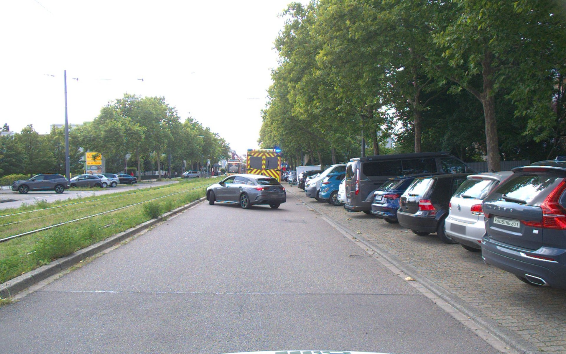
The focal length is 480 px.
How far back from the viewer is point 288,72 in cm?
2187

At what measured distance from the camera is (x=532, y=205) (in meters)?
5.21

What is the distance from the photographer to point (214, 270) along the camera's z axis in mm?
7514

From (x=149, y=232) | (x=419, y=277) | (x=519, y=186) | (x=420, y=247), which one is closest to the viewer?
(x=519, y=186)

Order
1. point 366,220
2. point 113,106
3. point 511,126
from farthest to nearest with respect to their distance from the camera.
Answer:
point 113,106
point 511,126
point 366,220

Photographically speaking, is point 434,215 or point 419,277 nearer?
point 419,277

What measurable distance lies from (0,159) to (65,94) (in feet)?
27.3

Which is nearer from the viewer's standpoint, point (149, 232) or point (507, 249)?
point (507, 249)

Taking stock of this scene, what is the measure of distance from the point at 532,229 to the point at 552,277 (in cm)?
53

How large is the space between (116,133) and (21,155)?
10.2 meters

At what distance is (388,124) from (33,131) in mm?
41203

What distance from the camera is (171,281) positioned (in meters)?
6.86

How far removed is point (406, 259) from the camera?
8586mm

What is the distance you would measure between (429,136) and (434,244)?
94.6 feet

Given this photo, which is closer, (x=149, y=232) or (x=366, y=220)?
(x=149, y=232)

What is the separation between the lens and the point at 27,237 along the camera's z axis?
10883 mm

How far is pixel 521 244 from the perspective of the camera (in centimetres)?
539

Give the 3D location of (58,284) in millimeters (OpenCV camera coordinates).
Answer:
(-3092, 1415, 6413)

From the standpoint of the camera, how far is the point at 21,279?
6.30 metres

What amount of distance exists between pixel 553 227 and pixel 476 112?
26.4 metres

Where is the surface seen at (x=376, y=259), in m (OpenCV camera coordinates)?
(1.64, 1.50, 8.79)

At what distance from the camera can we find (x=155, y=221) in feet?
45.9

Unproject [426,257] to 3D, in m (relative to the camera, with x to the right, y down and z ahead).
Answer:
(2.54, 1.46, 8.69)
